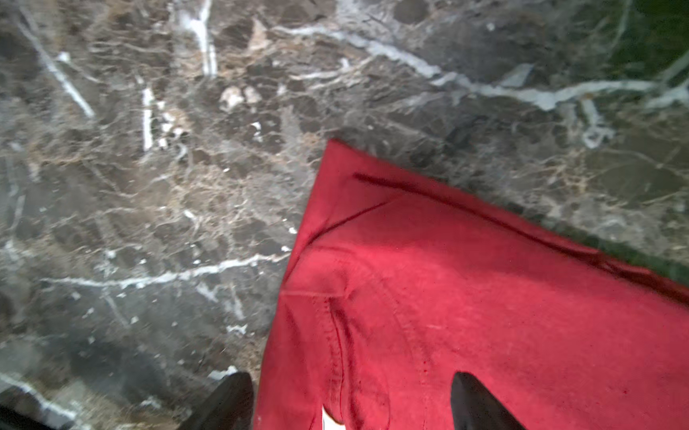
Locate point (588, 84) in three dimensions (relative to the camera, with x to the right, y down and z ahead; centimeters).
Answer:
(10.6, -5.3, 11.7)

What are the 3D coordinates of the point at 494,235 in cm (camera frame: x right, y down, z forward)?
(7.6, 1.0, 13.5)

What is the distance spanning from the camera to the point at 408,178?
0.477 ft

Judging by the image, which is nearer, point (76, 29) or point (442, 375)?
point (442, 375)

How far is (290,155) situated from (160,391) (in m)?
0.248

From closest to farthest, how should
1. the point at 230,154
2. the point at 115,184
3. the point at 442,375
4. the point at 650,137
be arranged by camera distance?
the point at 650,137 → the point at 442,375 → the point at 230,154 → the point at 115,184

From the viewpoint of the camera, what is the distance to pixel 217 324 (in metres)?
0.208

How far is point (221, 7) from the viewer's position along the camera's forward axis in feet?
0.527

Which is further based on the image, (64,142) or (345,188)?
(64,142)

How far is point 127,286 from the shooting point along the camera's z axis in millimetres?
231

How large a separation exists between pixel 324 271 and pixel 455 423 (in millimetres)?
95

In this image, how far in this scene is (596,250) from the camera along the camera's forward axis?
4.95 inches

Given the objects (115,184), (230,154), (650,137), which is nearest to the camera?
(650,137)

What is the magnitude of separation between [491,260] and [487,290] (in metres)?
0.015

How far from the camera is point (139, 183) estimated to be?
20.5cm

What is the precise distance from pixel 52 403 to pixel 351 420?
387 mm

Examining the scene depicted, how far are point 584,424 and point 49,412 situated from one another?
53.1 cm

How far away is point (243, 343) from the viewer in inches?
8.02

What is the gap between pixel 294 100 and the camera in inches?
6.20

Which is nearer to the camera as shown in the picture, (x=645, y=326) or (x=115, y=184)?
(x=645, y=326)

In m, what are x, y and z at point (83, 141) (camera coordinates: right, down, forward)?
(-0.203, -0.053, 0.214)

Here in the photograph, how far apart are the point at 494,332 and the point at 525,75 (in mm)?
120

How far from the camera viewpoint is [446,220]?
0.140 meters
